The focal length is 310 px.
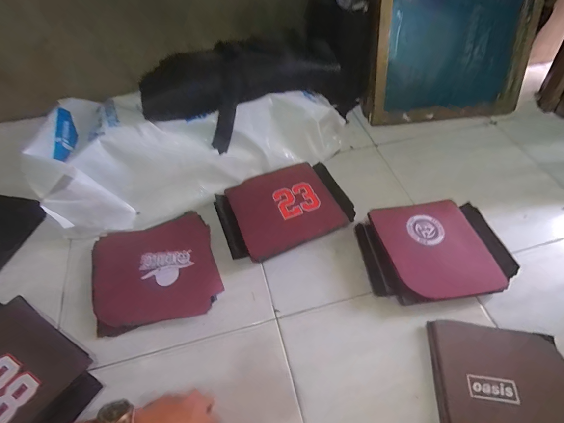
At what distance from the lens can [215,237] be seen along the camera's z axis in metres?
0.69

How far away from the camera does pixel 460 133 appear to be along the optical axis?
95.1cm

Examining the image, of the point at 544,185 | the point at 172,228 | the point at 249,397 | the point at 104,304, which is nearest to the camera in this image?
the point at 249,397

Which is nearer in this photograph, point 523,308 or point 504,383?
point 504,383

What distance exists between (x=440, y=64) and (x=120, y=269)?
40.93 inches

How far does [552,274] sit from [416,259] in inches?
10.88

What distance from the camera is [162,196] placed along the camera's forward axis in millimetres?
729

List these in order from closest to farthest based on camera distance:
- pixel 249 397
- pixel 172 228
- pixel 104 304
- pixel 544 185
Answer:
pixel 249 397 → pixel 104 304 → pixel 172 228 → pixel 544 185

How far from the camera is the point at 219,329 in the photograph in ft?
1.91

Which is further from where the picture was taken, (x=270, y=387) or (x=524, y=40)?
(x=524, y=40)

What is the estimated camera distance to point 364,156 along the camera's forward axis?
891 mm

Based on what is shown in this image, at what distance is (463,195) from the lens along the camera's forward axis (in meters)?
0.75

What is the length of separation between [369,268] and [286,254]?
180 mm

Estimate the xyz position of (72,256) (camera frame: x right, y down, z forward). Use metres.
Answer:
(-0.462, 0.100, 0.683)

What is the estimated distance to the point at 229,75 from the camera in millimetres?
802

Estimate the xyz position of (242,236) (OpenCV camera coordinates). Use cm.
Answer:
(-8.8, 5.5, 68.5)

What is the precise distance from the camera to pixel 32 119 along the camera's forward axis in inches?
38.71

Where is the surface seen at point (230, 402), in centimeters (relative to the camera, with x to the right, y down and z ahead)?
(-8.3, 31.2, 50.6)

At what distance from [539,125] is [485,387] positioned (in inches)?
33.92

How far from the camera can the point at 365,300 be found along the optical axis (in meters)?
0.63

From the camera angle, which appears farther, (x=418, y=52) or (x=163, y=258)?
(x=418, y=52)

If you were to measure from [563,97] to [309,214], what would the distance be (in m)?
0.95

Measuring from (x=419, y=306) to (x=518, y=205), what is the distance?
0.40m
